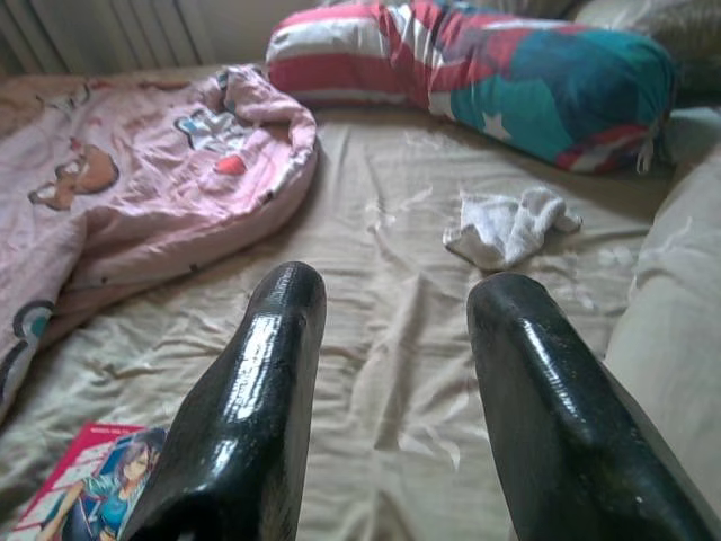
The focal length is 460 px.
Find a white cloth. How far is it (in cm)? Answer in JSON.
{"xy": [507, 225], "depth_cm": 66.5}
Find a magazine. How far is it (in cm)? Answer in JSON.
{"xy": [90, 490], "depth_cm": 44.9}
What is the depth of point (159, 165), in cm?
89.8
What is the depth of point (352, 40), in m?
0.94
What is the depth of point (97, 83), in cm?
129.1
